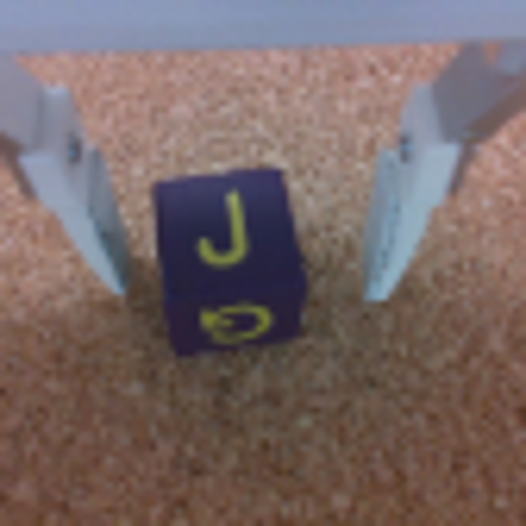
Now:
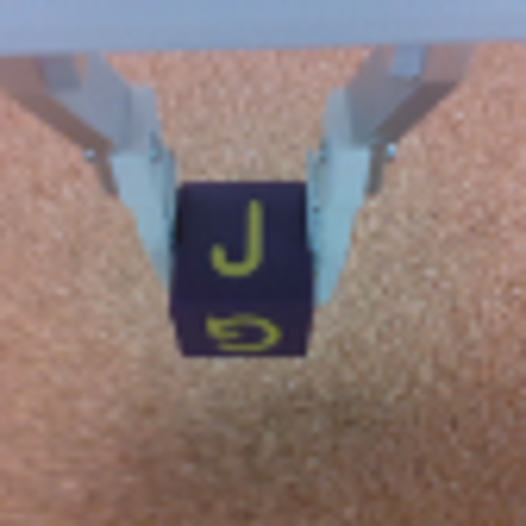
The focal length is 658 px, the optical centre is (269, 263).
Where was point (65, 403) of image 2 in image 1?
[12, 279]
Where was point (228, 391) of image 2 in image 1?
hidden
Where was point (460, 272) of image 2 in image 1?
out of view
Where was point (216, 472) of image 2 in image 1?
[176, 406]
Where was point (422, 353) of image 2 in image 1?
[496, 315]
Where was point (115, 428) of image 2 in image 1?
[64, 322]
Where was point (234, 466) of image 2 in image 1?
[203, 404]
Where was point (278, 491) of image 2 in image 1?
[253, 450]
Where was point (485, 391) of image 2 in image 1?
out of view
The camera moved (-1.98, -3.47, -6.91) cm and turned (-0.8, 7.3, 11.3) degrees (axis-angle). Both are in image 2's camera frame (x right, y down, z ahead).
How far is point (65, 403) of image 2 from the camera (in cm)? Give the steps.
Same point in image 1: (12, 279)
Lens distortion: small
Corrected for the turn = (12, 279) rotated by (0.8, -7.3, -11.3) degrees = (-82, 332)
Parallax in x = -82 − 65 = -147 px
Pixels from centre = -82 − 269 = -351 px
Depth = (focal length × move right − pixels from centre × move ahead) / parallax = (658 × (-1.98) − (-351) × (-6.91)) / (-147) = (-1302.84 − 2425.41) / (-147) = -3728.25 / (-147) = 25.4 cm
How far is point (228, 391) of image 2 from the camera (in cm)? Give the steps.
Same point in image 1: hidden, so can't triangulate
Depth ≈ 25.7 cm
